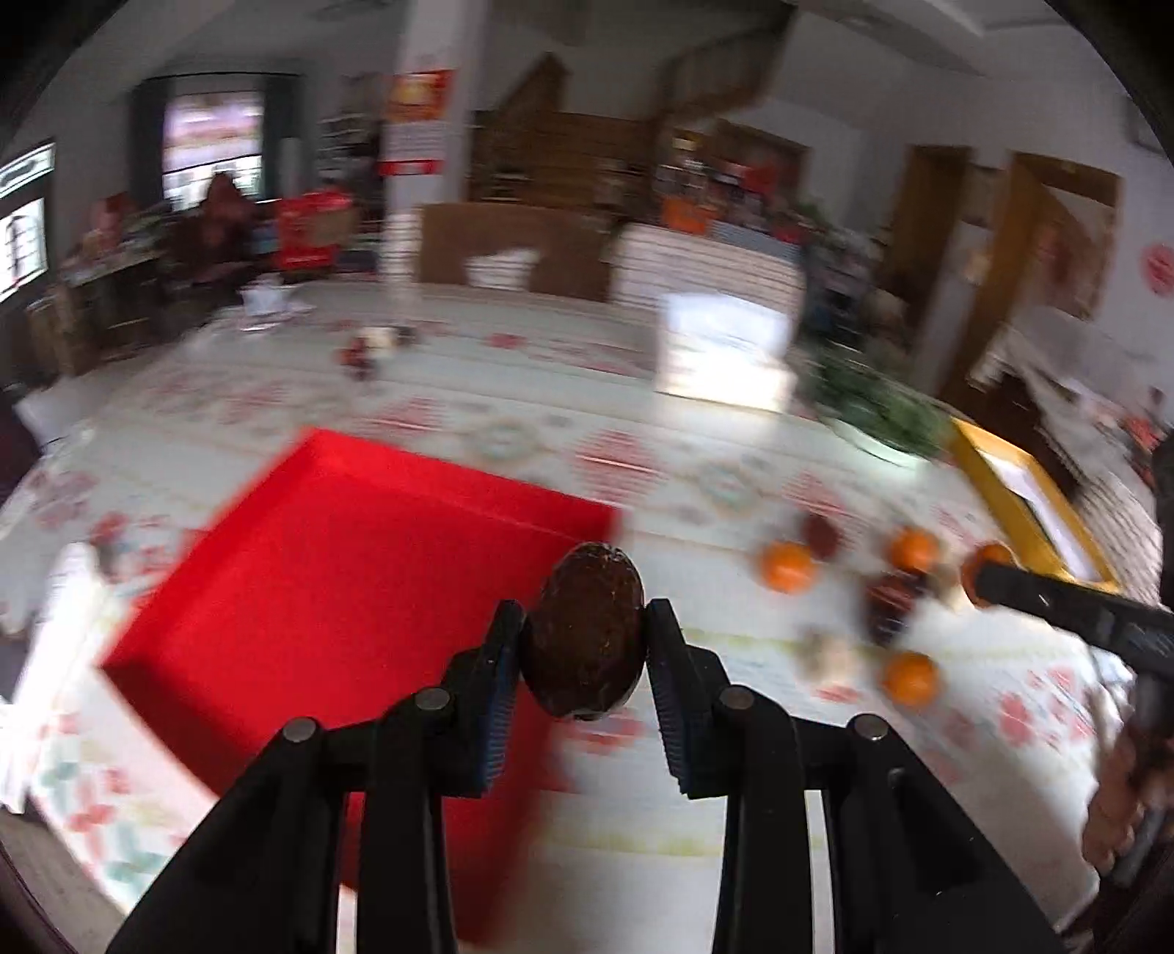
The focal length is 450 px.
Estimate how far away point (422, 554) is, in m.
0.250
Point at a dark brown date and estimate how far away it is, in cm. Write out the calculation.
Location: (585, 638)
Edge pixels: (524, 625), (644, 636)
Size in the image = sqrt((644 - 524)^2 + (636 - 625)^2) = 121 px
Actual size: about 2.9 cm
Distance = focal length * actual size / size in the image = 450 * 2.9 / 121 = 10.8 cm
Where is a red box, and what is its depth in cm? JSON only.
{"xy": [352, 557], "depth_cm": 24.0}
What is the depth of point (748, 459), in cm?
38.0
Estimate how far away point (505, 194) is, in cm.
296.2
